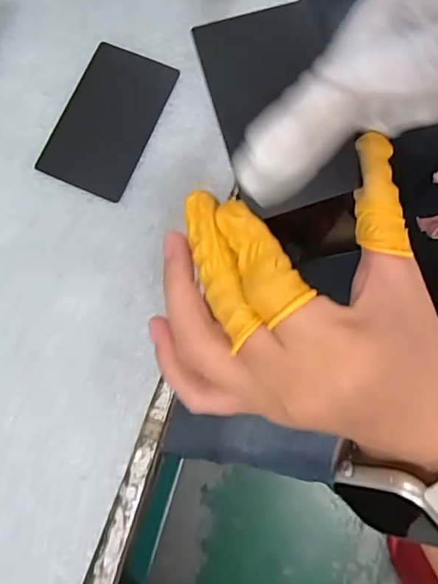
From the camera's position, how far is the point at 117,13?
261 mm

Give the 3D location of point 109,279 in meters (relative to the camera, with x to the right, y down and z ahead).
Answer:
(-0.057, -0.013, 0.268)

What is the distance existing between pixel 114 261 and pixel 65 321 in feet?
0.12

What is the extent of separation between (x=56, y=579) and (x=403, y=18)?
28.3 centimetres

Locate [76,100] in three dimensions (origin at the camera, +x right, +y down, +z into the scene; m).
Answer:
(-0.084, -0.113, 0.265)

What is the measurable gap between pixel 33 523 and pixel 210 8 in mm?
280

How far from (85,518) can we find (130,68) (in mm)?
228

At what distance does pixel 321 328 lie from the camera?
6.86 inches

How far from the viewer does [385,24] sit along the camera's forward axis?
0.15 meters

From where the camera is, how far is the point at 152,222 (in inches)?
10.49

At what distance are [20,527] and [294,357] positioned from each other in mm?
168

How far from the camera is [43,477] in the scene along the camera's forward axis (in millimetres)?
273

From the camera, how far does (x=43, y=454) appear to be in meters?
0.27

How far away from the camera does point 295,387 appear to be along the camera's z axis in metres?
0.18

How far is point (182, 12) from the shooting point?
258mm

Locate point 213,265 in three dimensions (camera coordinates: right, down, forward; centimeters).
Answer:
(-0.2, -1.4, 19.2)

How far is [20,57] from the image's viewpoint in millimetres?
264

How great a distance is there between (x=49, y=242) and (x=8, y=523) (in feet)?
0.42
